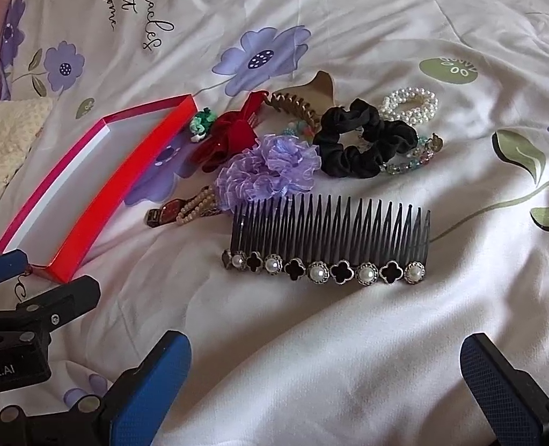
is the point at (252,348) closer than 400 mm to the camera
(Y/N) Y
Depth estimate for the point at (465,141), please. I'd estimate 233 mm.
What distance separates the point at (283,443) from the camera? Close to 141 mm.
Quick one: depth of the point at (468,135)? Depth: 241 mm.
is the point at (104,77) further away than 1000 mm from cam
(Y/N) N
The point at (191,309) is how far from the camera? It's about 191 mm away.
